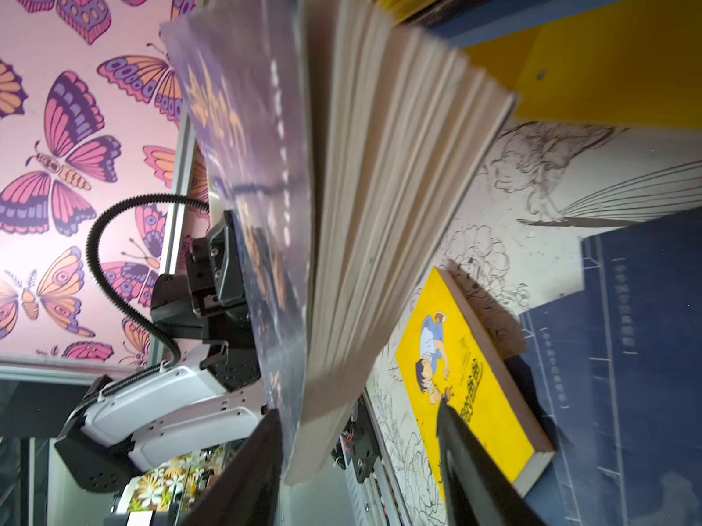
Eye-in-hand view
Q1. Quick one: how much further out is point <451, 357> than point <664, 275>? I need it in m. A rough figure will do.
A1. Point <451, 357> is farther by 0.15 meters.

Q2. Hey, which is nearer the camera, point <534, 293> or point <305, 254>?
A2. Point <305, 254> is nearer.

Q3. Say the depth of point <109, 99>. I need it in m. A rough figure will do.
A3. 0.55 meters, roughly.

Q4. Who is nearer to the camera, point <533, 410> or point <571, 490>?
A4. It's point <571, 490>.

